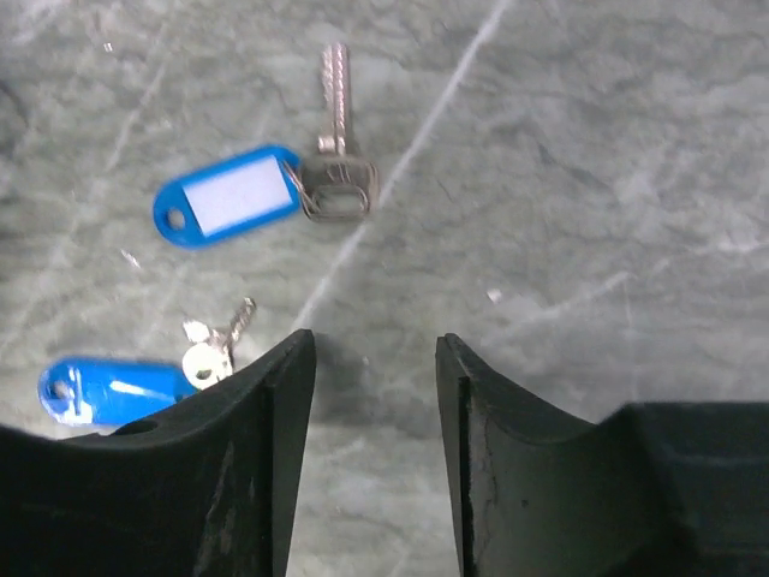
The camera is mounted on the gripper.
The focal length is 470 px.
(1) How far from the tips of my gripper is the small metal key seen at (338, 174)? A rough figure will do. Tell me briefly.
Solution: 5 cm away.
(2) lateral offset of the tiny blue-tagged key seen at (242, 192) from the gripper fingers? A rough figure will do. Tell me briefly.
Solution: It comes to 4 cm left.
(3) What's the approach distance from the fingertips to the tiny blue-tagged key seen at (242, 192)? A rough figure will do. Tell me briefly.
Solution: 3 cm from the fingertips.
